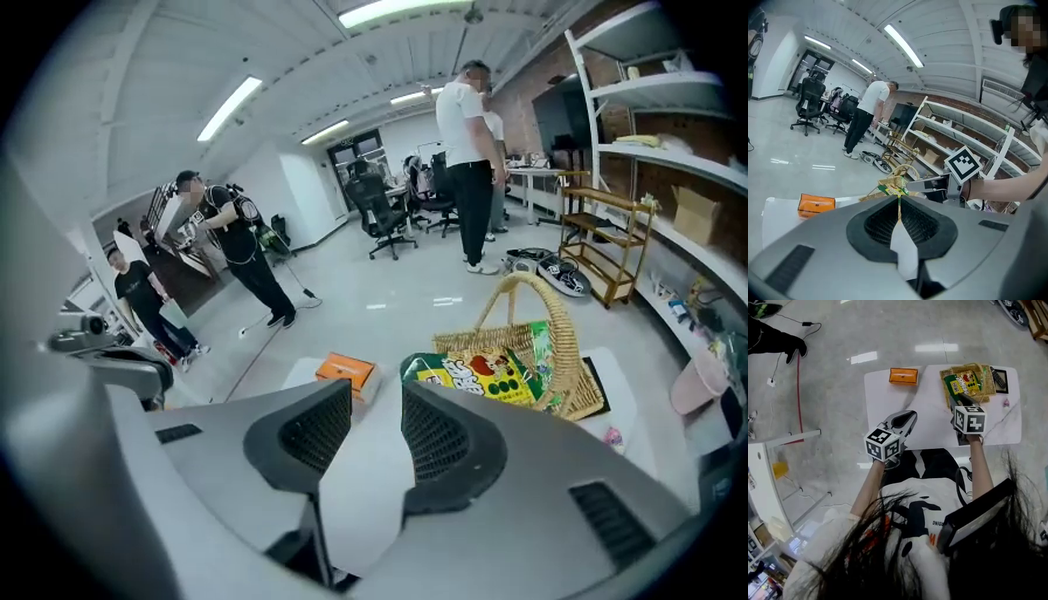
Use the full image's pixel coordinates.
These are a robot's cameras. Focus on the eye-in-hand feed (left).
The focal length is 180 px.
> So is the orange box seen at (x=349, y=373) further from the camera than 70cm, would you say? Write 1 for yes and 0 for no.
0
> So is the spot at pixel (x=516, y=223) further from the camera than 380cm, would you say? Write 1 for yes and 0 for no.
0
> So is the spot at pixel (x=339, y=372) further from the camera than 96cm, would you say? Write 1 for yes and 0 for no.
0
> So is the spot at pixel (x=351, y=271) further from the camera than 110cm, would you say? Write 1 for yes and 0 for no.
1
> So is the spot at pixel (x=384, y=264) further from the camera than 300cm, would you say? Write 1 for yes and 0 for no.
0
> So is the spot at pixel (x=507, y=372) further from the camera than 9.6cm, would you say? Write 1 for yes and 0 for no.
1
